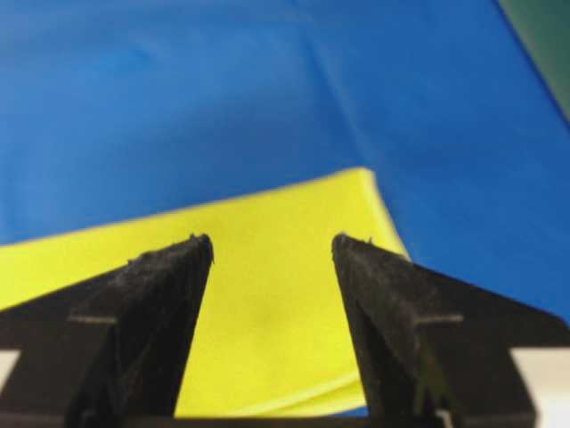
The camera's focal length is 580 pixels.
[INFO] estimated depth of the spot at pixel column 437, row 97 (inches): 17.5
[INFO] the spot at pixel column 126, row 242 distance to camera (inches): 14.7
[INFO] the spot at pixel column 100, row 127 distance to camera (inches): 16.9
